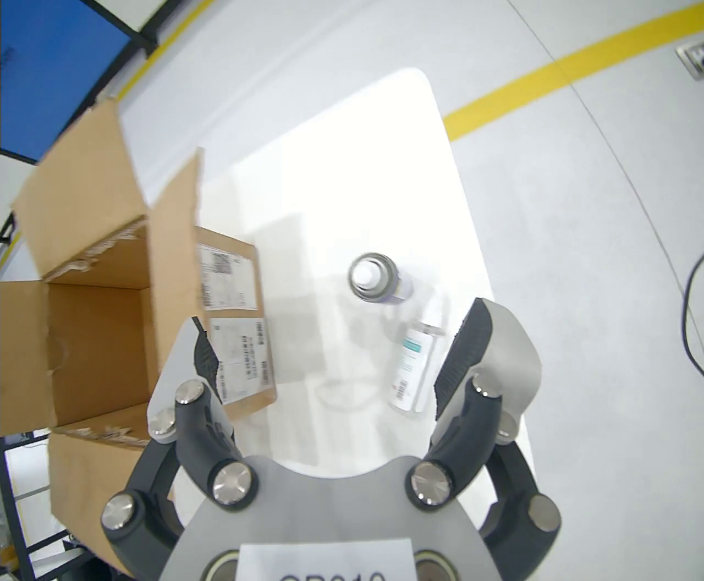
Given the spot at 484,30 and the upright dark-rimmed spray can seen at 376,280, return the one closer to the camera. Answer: upright dark-rimmed spray can seen at 376,280
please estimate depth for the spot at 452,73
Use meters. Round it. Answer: 0.84
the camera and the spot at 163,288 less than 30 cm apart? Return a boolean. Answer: true
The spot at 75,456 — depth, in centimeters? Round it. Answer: 29
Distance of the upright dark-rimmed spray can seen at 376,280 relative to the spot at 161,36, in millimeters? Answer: 2613
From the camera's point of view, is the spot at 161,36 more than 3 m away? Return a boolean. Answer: false
